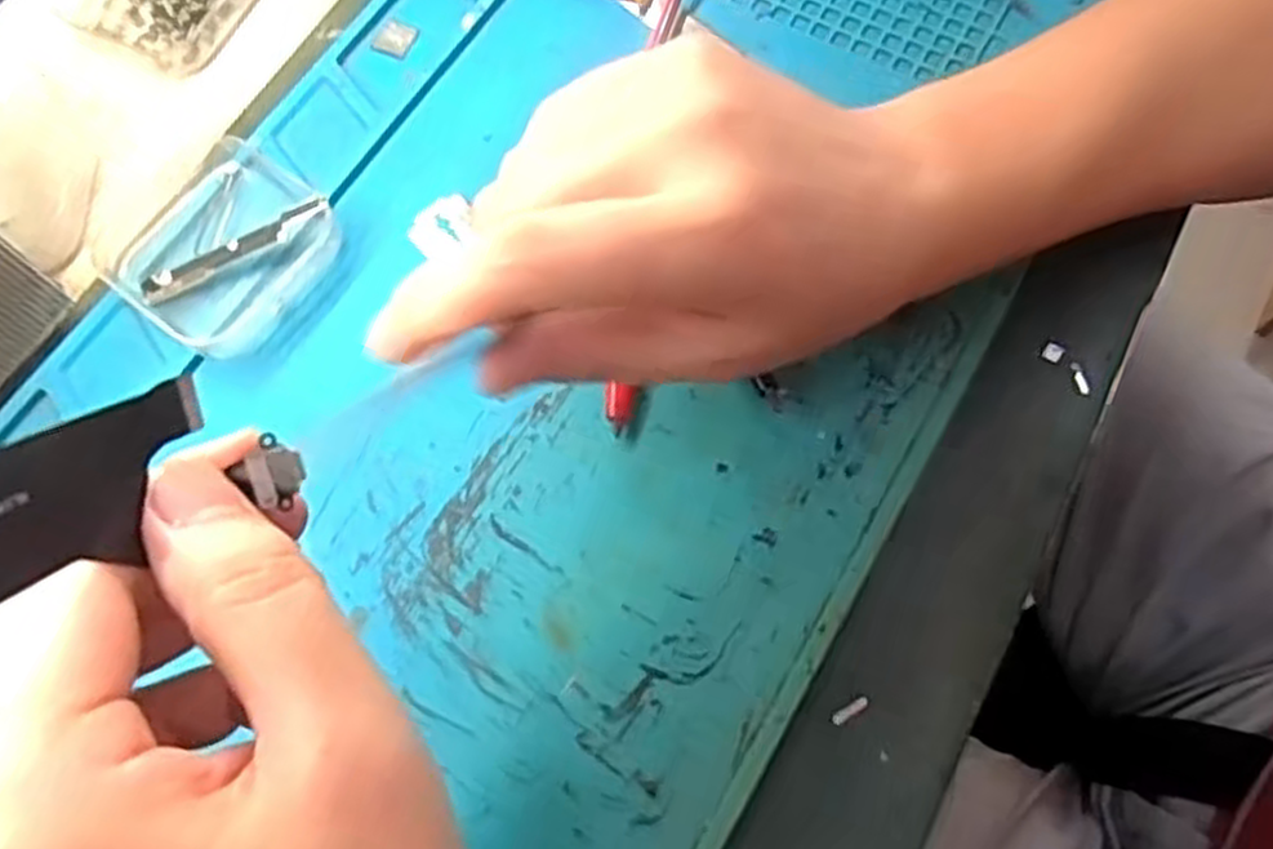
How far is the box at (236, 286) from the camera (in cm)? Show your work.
Edges: (299, 177), (167, 337)
True size ≈ 6.8 cm
Size in the image = √((299 − 167)² + (337 − 177)²) = 207 px
Focal length ≈ 970 px
Distance from the camera = focal length × true size ÷ size in the image = 970 × 6.8 ÷ 207 = 31.9 cm
